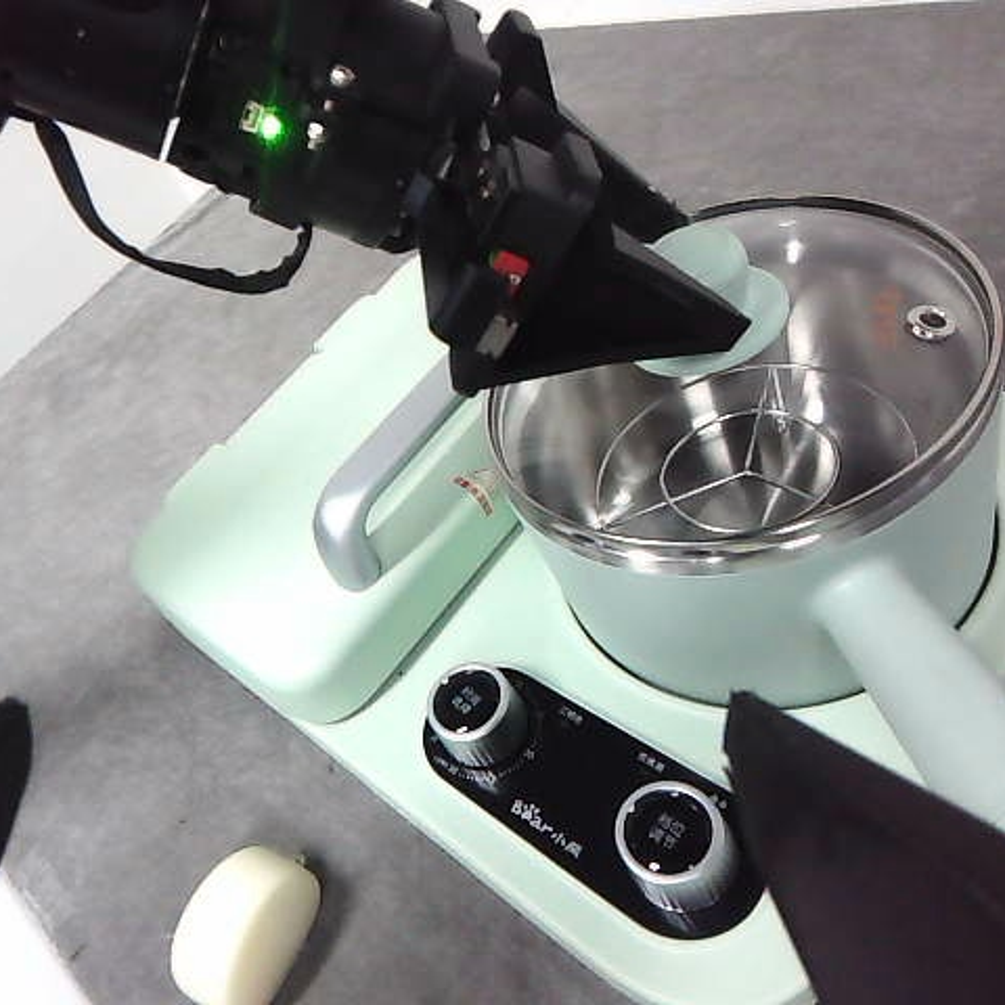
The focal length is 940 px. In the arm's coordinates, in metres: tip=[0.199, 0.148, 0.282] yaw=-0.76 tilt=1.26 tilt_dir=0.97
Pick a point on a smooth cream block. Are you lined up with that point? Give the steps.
Smooth cream block: pixel (246, 922)
Going straight down, the gripper lands: below the picture
Gap right in the picture ≈ -0.160 m
Gap up in the picture ≈ 0.094 m
Picture right, in the arm's axes = (cos(yaw), sin(yaw)) = (cos(-0.76), sin(-0.76)) = (0.725, -0.689)
Picture up, in the arm's axes = (-sin(yaw), cos(yaw)) = (0.689, 0.725)
Move = gap right × picture right + gap up × picture up = -0.160 × (0.725, -0.689) + 0.094 × (0.689, 0.725) = (-0.051, 0.178) m
Goal = tip + move = (0.199, 0.148) + (-0.051, 0.178) = (0.148, 0.326) m
Distance to move = √((-0.051)² + 0.178²) = 0.185 m
Lined up (within 0.02 m)? 0.185 ≥ 0.02, so no
